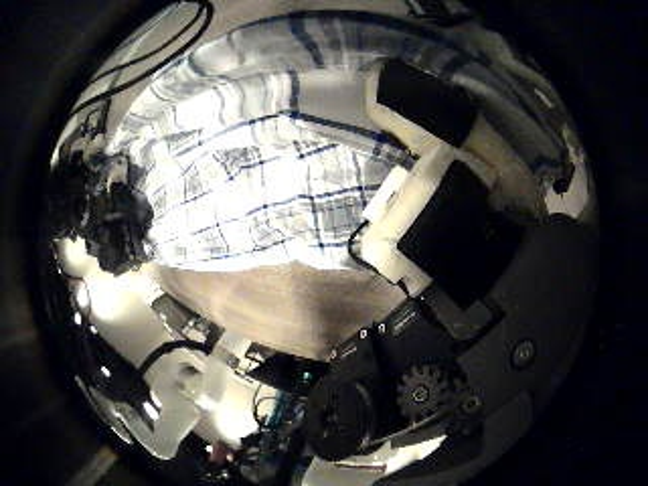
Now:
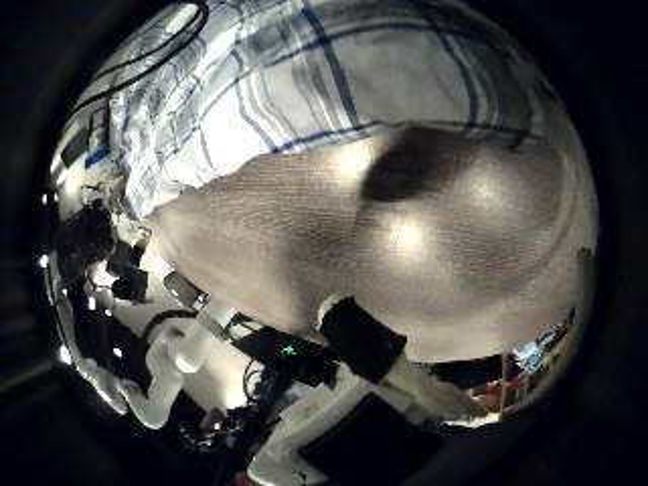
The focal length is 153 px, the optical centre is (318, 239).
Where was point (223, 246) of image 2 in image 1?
[296, 300]
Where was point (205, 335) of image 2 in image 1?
[222, 368]
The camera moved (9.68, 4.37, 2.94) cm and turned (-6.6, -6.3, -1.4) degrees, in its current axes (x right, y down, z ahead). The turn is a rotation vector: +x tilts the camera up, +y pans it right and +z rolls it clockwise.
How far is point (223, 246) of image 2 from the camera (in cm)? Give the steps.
Same point in image 1: (296, 300)
Lens distortion: too large to triangulate
Estimated depth ≈ 15.2 cm
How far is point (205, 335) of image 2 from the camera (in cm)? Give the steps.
Same point in image 1: (222, 368)
Lens distortion: too large to triangulate
Estimated depth ≈ 34.2 cm
